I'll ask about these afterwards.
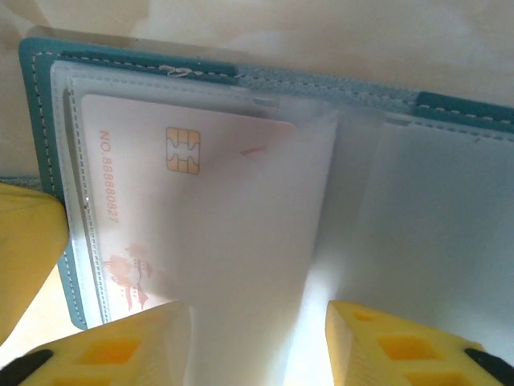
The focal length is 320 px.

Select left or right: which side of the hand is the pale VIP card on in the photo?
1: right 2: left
2: left
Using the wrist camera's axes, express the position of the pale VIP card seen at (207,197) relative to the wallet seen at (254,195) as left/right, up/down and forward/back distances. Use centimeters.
left: 1.2 centimetres; down: 0.1 centimetres; forward: 0.2 centimetres
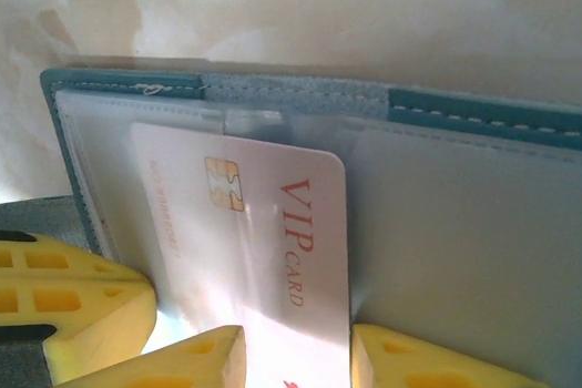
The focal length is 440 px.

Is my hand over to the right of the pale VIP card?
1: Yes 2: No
1: Yes
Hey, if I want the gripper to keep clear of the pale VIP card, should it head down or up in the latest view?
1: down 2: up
1: down
